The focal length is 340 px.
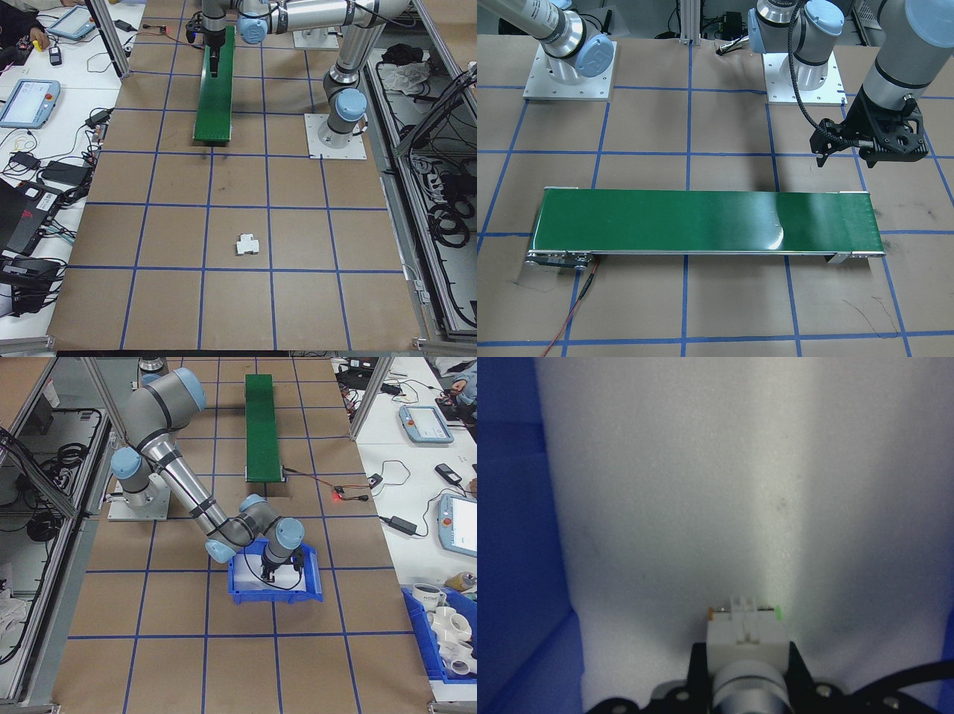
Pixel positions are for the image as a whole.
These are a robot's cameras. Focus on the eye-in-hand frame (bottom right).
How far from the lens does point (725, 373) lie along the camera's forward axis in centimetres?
14.9

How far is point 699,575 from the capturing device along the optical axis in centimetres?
17.6

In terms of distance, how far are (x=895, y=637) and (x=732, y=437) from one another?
0.136m

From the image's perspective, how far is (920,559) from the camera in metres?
0.171

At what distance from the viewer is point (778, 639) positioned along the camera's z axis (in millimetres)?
138

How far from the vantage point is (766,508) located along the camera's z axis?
166mm

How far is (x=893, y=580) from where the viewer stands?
0.573ft

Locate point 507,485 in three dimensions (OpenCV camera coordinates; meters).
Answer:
(-0.080, -0.019, 0.130)

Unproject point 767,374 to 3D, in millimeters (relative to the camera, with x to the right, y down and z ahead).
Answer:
(21, -69, 149)

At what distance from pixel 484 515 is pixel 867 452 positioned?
157 millimetres

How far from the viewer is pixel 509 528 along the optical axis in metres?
0.131

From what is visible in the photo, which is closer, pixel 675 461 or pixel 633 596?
pixel 675 461

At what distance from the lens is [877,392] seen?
0.492ft

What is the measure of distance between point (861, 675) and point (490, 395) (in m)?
0.216

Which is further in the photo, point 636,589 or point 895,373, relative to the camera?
point 636,589

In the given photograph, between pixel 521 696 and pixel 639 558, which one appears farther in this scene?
pixel 639 558

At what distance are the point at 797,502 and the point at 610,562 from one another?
0.319 feet
